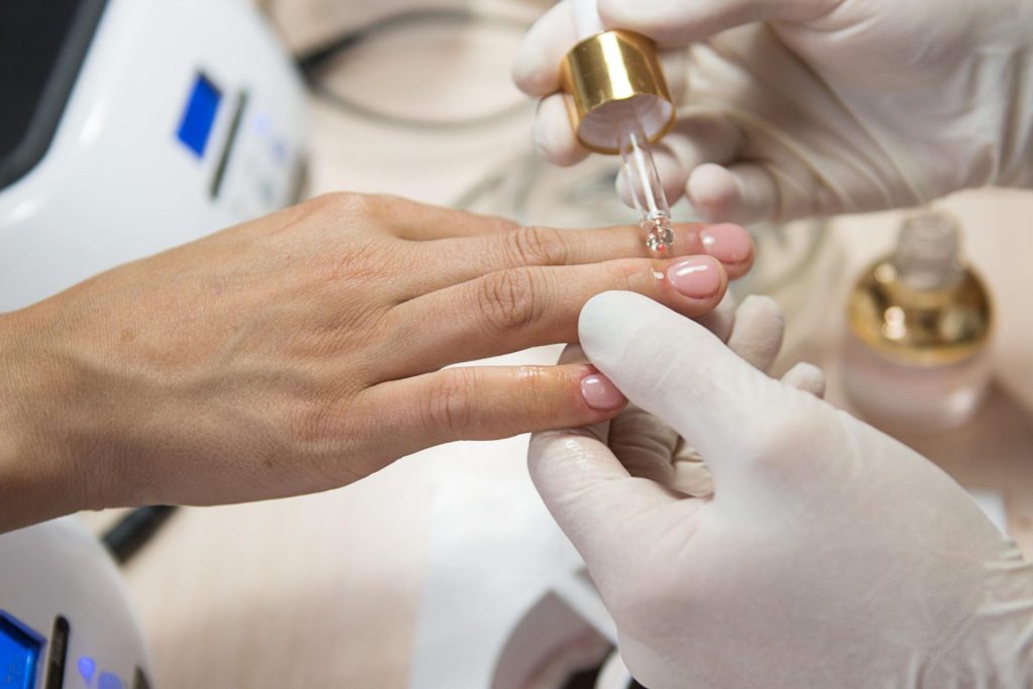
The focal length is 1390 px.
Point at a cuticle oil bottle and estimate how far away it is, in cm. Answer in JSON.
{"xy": [919, 333], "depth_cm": 36.6}
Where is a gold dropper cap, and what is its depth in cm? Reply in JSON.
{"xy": [615, 88], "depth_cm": 30.1}
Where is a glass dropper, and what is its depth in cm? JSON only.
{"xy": [646, 187], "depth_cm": 31.9}
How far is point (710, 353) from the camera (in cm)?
27.7
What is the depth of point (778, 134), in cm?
36.1
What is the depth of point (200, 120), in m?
0.387
